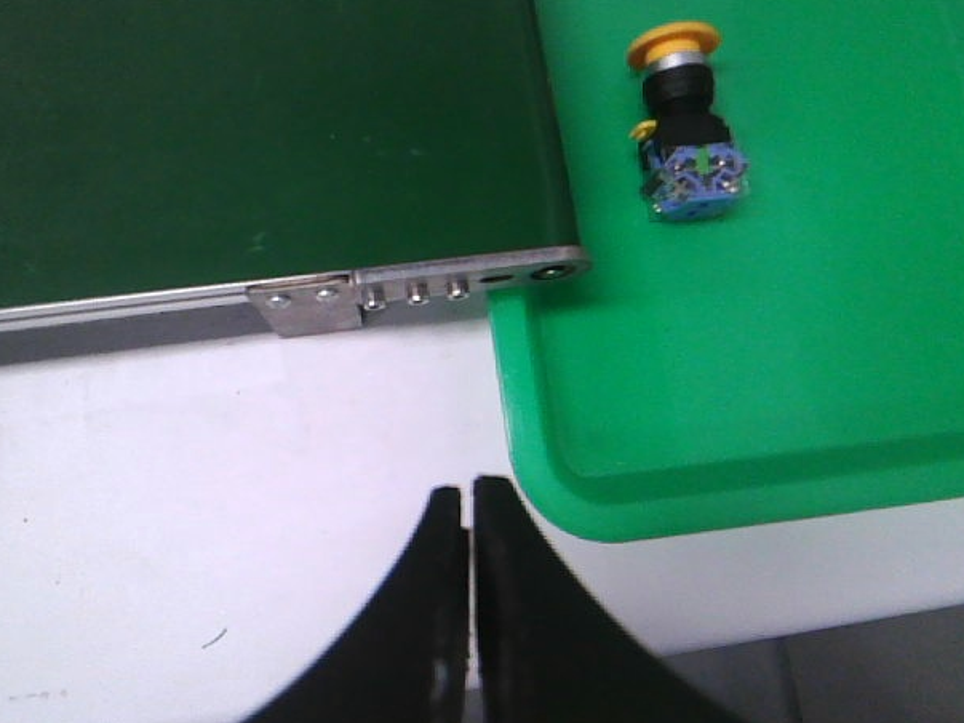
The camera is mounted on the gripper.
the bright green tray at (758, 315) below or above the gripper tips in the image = above
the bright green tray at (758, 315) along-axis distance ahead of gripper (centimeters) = 21.5
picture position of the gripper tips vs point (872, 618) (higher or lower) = higher
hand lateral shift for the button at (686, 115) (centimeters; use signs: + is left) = -8.4
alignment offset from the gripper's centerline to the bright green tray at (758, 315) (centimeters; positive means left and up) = (-11.8, -4.1)
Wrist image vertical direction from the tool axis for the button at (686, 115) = up
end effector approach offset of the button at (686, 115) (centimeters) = 23.0
